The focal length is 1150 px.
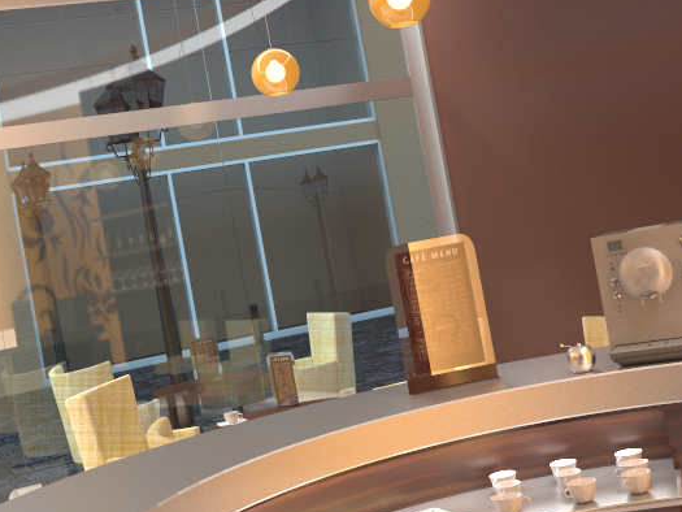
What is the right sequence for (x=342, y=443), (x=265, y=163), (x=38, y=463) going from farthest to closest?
(x=265, y=163)
(x=38, y=463)
(x=342, y=443)

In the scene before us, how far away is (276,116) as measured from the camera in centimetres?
808

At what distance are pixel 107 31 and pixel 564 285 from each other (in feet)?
11.3

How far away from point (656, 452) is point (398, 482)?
705mm

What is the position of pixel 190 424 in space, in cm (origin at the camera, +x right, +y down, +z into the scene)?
(-101, 112, 774)

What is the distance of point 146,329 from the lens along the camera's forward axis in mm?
7657

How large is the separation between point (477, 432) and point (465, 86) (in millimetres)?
5342

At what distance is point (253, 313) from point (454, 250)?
4.81 metres

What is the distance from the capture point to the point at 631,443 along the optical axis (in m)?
3.16

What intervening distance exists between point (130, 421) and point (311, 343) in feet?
6.51

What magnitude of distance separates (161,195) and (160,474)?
5.23 metres

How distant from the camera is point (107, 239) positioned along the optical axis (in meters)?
7.59

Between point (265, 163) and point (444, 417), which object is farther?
point (265, 163)

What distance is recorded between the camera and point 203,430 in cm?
777

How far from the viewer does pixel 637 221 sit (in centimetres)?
647

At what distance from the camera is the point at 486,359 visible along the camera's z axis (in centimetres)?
325

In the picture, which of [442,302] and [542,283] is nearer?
[442,302]

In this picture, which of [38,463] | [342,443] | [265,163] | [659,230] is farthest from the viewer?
[265,163]

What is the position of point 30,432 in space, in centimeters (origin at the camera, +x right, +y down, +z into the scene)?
(-197, 112, 734)

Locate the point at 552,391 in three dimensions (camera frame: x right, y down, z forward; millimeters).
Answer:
(547, 350, 2999)

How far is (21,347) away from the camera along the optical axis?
24.1 ft

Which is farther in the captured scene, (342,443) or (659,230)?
(659,230)

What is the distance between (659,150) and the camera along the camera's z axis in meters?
6.14
